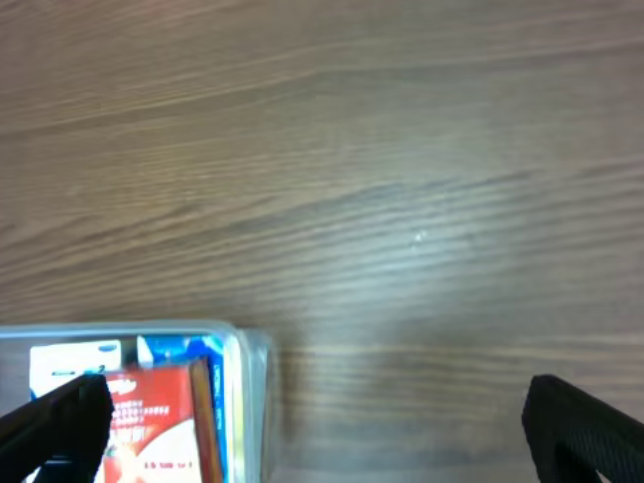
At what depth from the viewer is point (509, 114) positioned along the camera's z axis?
1.071ft

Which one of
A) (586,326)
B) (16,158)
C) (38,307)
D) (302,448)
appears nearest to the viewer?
(586,326)

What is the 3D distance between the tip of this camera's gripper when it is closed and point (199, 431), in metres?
0.210

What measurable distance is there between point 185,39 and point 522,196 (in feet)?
1.043

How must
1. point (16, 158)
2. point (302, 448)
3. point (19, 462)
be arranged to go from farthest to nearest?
point (16, 158) > point (302, 448) > point (19, 462)

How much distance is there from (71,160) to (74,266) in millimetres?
100

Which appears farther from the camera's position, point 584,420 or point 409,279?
point 409,279

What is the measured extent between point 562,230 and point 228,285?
9.94 inches

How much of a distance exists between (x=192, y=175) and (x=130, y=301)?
4.72 inches

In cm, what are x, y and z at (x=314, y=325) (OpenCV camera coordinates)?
(-0.6, 6.4, 33.4)

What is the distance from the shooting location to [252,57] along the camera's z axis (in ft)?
1.231

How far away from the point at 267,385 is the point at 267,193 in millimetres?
151

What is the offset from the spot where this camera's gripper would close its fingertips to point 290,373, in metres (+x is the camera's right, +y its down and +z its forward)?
(-0.022, 0.067, 0.238)

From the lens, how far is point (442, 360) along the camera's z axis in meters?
0.313

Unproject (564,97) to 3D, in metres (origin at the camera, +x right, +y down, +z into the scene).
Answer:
(0.177, -0.106, 0.320)

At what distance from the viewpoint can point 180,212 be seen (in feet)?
1.211

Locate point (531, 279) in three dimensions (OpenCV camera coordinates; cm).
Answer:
(14.7, 2.7, 30.8)

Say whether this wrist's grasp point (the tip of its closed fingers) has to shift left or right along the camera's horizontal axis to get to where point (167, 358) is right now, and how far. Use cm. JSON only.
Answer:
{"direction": "left", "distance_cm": 10.7}

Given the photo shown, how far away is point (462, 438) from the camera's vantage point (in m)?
0.303

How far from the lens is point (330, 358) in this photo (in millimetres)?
328

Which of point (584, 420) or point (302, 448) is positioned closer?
point (584, 420)

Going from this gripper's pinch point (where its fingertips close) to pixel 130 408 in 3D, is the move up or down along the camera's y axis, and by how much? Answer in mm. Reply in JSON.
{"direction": "down", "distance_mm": 74}

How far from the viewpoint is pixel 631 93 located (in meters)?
0.312

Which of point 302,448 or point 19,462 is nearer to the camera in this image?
point 19,462

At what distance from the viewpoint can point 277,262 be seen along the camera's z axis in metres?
0.346

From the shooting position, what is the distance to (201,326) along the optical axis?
1.137ft

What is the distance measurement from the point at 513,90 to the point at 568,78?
0.039 metres
